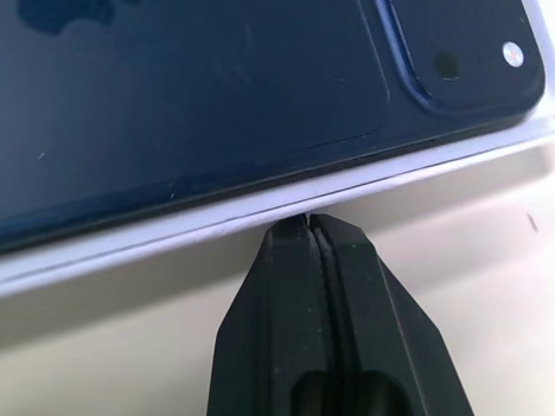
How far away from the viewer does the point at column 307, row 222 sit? 0.093 m
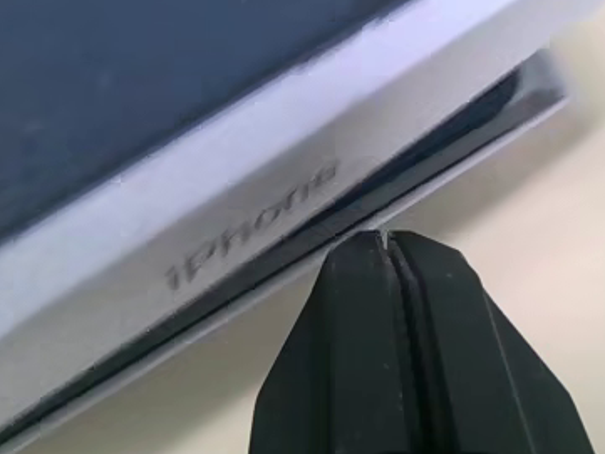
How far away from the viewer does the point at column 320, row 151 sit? 0.102 m
